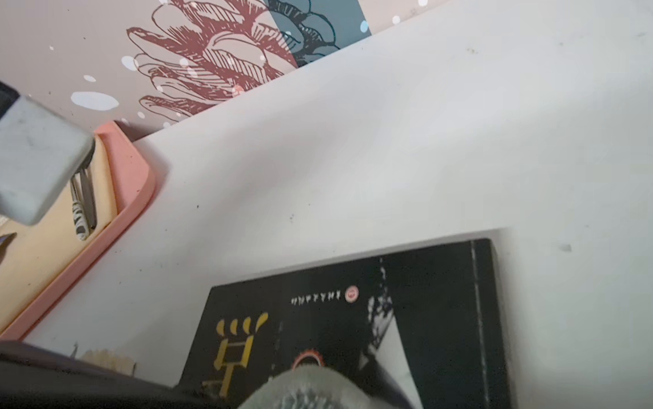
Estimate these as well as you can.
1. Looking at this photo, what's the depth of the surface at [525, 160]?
179 mm.
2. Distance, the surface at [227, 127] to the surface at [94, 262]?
166 mm.
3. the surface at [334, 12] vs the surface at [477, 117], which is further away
The surface at [334, 12].
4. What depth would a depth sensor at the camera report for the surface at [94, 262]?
365 mm.
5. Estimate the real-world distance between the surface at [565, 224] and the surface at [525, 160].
38 mm.
